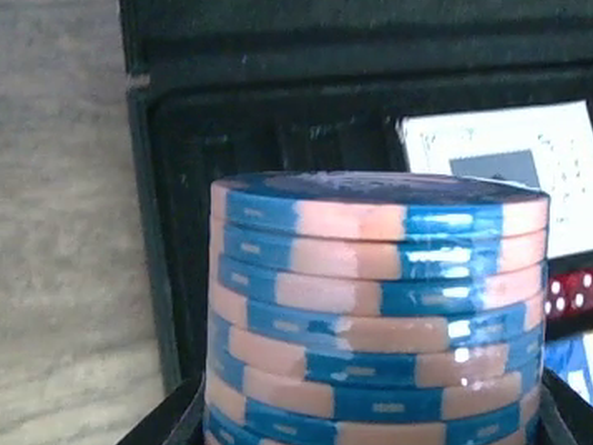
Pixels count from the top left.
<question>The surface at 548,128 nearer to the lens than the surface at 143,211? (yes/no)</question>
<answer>No.</answer>
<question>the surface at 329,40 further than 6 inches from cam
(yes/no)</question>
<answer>Yes.</answer>
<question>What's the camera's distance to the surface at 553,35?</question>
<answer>Maybe 10.4 inches.</answer>
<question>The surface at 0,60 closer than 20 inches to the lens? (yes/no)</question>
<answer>Yes.</answer>
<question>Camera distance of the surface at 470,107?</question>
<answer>10.4 inches from the camera.</answer>
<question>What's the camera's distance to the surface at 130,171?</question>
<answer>Around 10.1 inches.</answer>
